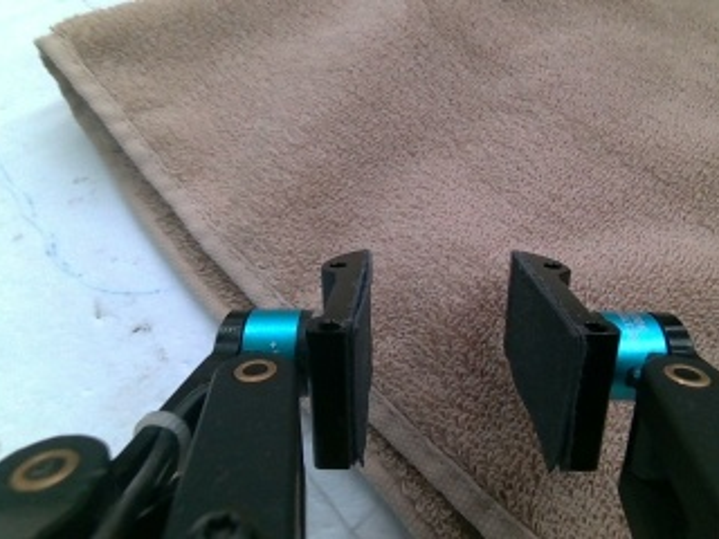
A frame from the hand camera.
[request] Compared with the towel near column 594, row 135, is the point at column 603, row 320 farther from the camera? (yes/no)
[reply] no
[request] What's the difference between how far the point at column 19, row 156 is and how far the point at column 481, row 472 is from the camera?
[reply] The point at column 19, row 156 is farther by 8.9 centimetres.
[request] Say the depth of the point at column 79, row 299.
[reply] About 14.4 centimetres.
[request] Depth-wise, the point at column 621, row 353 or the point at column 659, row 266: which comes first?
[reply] The point at column 621, row 353 is closer to the camera.
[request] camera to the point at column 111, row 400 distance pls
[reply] Roughly 12.7 centimetres from the viewpoint.
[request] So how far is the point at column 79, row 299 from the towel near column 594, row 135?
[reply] Looks like 16.7 centimetres.
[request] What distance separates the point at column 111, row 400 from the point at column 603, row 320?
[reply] Just about 11.7 centimetres.
